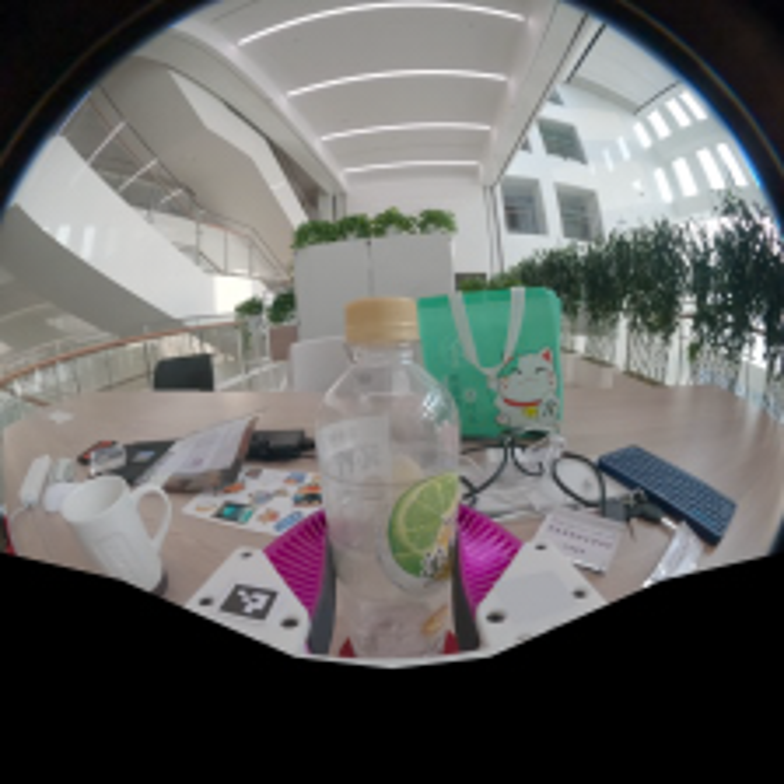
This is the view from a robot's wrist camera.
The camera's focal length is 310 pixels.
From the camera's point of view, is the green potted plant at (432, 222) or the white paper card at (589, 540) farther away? The green potted plant
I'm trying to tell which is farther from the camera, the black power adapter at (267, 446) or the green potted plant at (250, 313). The green potted plant
